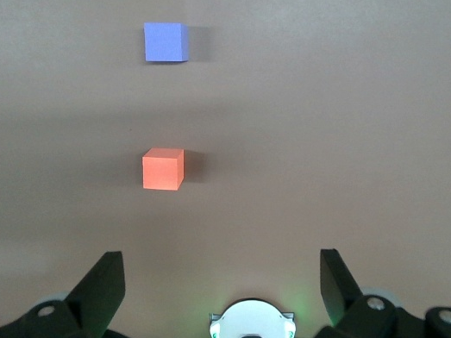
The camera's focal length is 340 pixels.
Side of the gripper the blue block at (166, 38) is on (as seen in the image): left
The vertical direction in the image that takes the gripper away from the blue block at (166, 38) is down.
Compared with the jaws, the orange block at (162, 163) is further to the left in the image.
